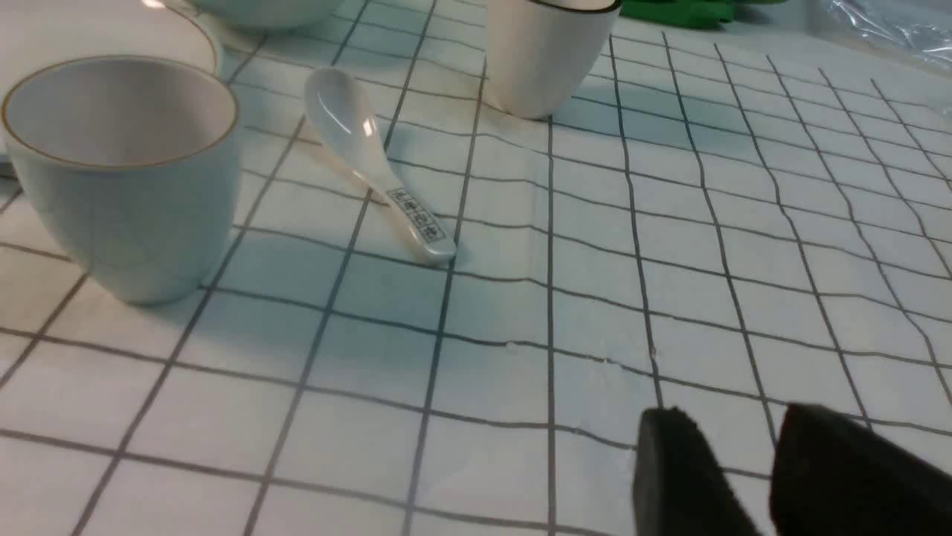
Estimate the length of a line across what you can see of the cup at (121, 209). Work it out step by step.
Real span ≈ 9.1 cm
Edges: (117, 55), (124, 300)
Span in the image = sqrt((124 - 117)^2 + (300 - 55)^2) = 245 px
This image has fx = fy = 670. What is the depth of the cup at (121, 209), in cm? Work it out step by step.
Depth = focal length * real span / span in the image = 670 * 9.1 / 245 = 24.9 cm
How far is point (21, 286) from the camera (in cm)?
26.2
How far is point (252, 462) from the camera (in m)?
0.230
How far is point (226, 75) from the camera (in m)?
0.399
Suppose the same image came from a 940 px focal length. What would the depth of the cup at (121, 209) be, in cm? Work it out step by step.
Depth = focal length * real span / span in the image = 940 * 9.1 / 245 = 34.9 cm
